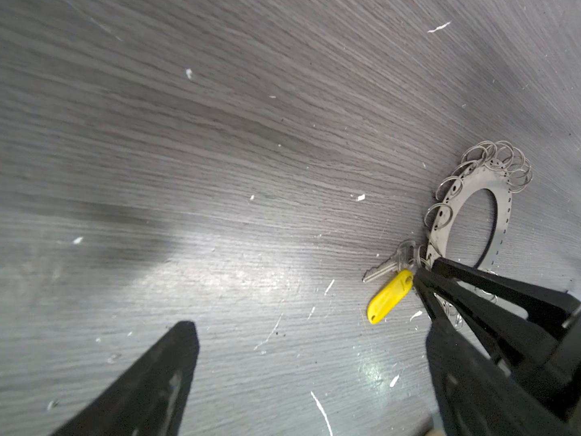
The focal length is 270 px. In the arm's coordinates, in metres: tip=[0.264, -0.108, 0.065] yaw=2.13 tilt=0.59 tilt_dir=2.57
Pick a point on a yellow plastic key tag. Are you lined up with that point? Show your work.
Yellow plastic key tag: at (397, 288)
Spot straight below the gripper: (249, 265)
Error right in the image: about 0.116 m
Error up in the image: about -0.051 m
Image right, in the arm's axes = (cos(yaw), sin(yaw)) = (cos(2.13), sin(2.13)) = (-0.531, 0.848)
Image up, in the arm's axes = (-sin(yaw), cos(yaw)) = (-0.848, -0.531)
Move = error right * image right + error up * image up = 0.116 * (-0.531, 0.848) + (-0.051) * (-0.848, -0.531) = (-0.018, 0.125) m
Target = tip + move = (0.264, -0.108) + (-0.018, 0.125) = (0.246, 0.017) m
Length of the move = sqrt((-0.018)^2 + 0.125^2) = 0.126 m
Lined up (within 0.02 m)? 0.126 >= 0.02, so no
